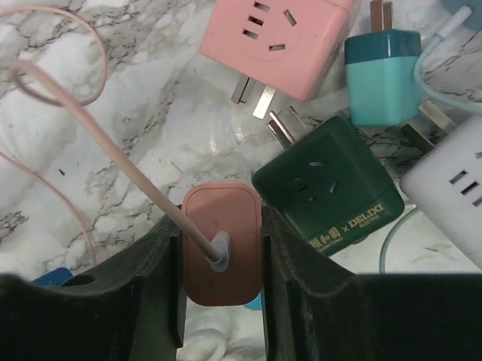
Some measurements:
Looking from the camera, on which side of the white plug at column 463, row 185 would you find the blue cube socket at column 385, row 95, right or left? Left
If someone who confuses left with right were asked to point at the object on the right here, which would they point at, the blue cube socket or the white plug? The blue cube socket
